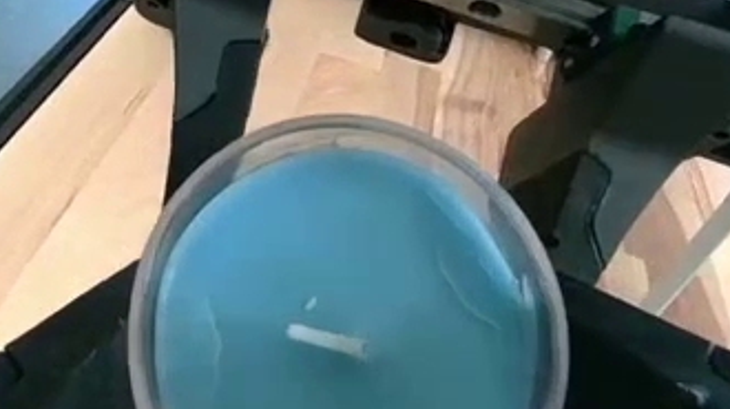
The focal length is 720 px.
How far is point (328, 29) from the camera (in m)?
0.545
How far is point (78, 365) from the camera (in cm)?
7.0
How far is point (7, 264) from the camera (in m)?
0.331
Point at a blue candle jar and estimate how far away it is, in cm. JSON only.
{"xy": [348, 330], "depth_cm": 8.4}
